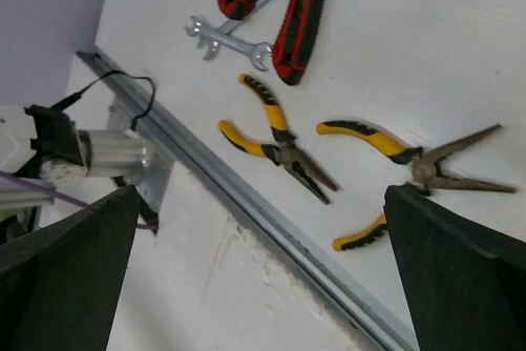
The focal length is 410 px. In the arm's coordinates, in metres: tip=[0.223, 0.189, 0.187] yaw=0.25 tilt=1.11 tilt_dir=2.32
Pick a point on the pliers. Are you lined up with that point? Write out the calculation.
Pliers: pixel (285, 153)
Where the gripper would land if lowered straight down: (457, 174)
Error right in the image ≈ -0.156 m
Error up in the image ≈ 0.016 m
Image right, in the arm's axes = (cos(yaw), sin(yaw)) = (cos(0.25), sin(0.25)) = (0.969, 0.247)
Image up, in the arm's axes = (-sin(yaw), cos(yaw)) = (-0.247, 0.969)
Move = error right × image right + error up × image up = -0.156 × (0.969, 0.247) + 0.016 × (-0.247, 0.969) = (-0.155, -0.023) m
Target = tip + move = (0.223, 0.189) + (-0.155, -0.023) = (0.068, 0.166) m
Distance to move = √((-0.155)² + (-0.023)²) = 0.157 m
Lined up (within 0.02 m)? 0.157 ≥ 0.02, so no
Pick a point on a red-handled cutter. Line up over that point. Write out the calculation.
Red-handled cutter: pixel (294, 45)
Where the gripper would land if lowered straight down: (457, 174)
Error right in the image ≈ -0.135 m
Error up in the image ≈ 0.115 m
Image right, in the arm's axes = (cos(yaw), sin(yaw)) = (cos(0.25), sin(0.25)) = (0.969, 0.247)
Image up, in the arm's axes = (-sin(yaw), cos(yaw)) = (-0.247, 0.969)
Move = error right × image right + error up × image up = -0.135 × (0.969, 0.247) + 0.115 × (-0.247, 0.969) = (-0.159, 0.078) m
Target = tip + move = (0.223, 0.189) + (-0.159, 0.078) = (0.064, 0.267) m
Distance to move = √((-0.159)² + 0.078²) = 0.177 m
Lined up to begin with (within 0.02 m)? 0.177 ≥ 0.02, so no
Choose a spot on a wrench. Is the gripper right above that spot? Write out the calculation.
Wrench: pixel (201, 27)
Where the gripper would land if lowered straight down: (457, 174)
Error right in the image ≈ -0.294 m
Error up in the image ≈ 0.172 m
Image right, in the arm's axes = (cos(yaw), sin(yaw)) = (cos(0.25), sin(0.25)) = (0.969, 0.247)
Image up, in the arm's axes = (-sin(yaw), cos(yaw)) = (-0.247, 0.969)
Move = error right × image right + error up × image up = -0.294 × (0.969, 0.247) + 0.172 × (-0.247, 0.969) = (-0.327, 0.094) m
Target = tip + move = (0.223, 0.189) + (-0.327, 0.094) = (-0.104, 0.283) m
Distance to move = √((-0.327)² + 0.094²) = 0.340 m
Lined up (within 0.02 m)? 0.340 ≥ 0.02, so no
